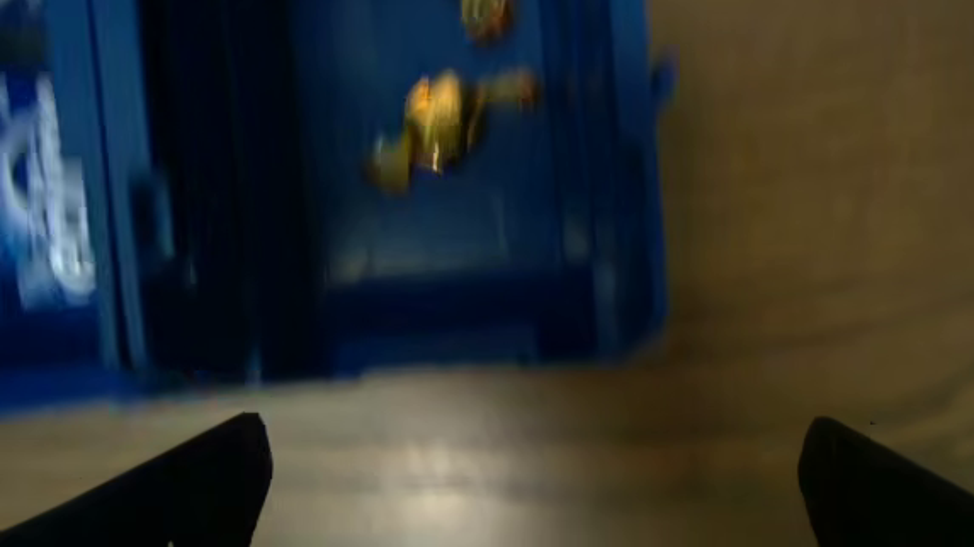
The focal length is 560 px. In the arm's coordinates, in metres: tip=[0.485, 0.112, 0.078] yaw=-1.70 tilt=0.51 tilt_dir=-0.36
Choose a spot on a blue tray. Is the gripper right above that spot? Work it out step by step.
Blue tray: at (247, 45)
Spot straight below the gripper: (517, 355)
Gap right in the picture ≈ -0.072 m
Gap up in the picture ≈ 0.081 m
Picture right, in the arm's axes = (cos(yaw), sin(yaw)) = (cos(-1.70), sin(-1.70)) = (-0.129, -0.992)
Picture up, in the arm's axes = (-sin(yaw), cos(yaw)) = (0.992, -0.129)
Move = gap right * picture right + gap up * picture up = -0.072 * (-0.129, -0.992) + 0.081 * (0.992, -0.129) = (0.090, 0.061) m
Target = tip + move = (0.485, 0.112) + (0.090, 0.061) = (0.575, 0.173) m
Length of the move = sqrt(0.090^2 + 0.061^2) = 0.109 m
Lined up (within 0.02 m)? 0.109 >= 0.02, so no
